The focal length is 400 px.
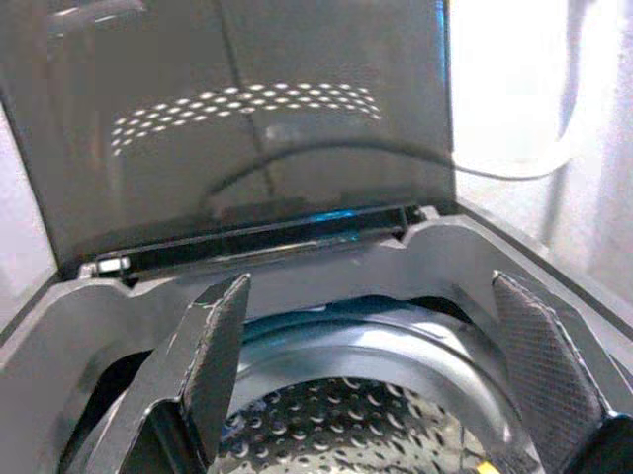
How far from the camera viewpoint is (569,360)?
75mm

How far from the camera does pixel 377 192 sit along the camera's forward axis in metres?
0.458

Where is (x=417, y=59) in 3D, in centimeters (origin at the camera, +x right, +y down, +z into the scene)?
(9.8, -17.7, 40.1)

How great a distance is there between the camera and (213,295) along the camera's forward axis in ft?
0.311

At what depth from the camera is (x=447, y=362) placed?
0.449 meters

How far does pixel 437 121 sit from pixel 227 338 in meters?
0.393

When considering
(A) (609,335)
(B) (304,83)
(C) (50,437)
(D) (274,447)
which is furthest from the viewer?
(D) (274,447)

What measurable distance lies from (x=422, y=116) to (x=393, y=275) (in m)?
0.174

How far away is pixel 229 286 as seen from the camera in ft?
0.320

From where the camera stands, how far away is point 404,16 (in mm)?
385

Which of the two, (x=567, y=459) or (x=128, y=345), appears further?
(x=128, y=345)

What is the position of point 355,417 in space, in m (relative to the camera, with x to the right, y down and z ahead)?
(0.042, 0.216, 0.475)

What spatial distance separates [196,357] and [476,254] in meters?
0.368

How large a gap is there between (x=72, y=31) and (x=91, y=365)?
305mm

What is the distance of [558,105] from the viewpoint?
0.613m

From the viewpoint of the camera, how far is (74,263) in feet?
1.332

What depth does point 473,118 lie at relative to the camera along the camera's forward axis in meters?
0.598

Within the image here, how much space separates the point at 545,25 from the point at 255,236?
513 mm

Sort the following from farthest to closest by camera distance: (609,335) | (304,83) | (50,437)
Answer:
1. (304,83)
2. (50,437)
3. (609,335)

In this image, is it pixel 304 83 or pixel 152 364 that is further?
pixel 304 83

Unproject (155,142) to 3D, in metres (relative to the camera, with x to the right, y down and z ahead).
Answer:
(-0.162, -0.092, 0.395)

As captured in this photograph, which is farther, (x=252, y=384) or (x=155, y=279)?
(x=252, y=384)

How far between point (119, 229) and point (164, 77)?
162 mm
